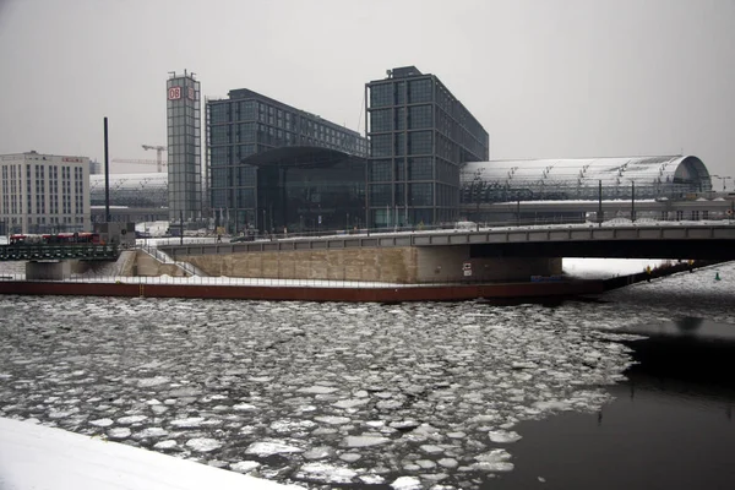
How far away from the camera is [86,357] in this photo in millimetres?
31203

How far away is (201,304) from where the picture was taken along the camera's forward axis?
2003 inches

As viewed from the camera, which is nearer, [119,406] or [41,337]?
[119,406]

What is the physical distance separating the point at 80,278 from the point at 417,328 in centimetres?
3882

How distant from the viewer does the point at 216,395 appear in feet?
79.8

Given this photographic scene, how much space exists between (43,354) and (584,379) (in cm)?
2598

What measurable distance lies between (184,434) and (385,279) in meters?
40.2

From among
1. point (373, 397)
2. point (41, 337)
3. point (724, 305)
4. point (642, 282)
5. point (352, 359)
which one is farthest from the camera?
point (642, 282)

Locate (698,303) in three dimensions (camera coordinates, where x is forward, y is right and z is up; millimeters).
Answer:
(50094, 26401, -4636)

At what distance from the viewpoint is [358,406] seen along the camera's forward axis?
901 inches

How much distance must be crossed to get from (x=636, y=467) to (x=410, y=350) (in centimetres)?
1621

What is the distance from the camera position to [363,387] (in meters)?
25.4

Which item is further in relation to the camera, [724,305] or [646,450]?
[724,305]

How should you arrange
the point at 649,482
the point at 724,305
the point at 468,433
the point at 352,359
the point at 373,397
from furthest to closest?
the point at 724,305
the point at 352,359
the point at 373,397
the point at 468,433
the point at 649,482

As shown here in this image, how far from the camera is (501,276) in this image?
211 feet

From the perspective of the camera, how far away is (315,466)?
17234 mm

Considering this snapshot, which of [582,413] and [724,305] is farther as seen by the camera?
[724,305]

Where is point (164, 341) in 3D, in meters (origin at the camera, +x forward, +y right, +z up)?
(35.47, -11.44, -5.42)

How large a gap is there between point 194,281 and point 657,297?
41.5m

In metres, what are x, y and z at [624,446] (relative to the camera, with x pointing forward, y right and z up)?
(18.75, 7.65, -6.01)

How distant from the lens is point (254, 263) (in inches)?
2468

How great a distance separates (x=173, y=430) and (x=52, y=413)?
4981 millimetres

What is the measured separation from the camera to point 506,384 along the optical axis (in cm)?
2573
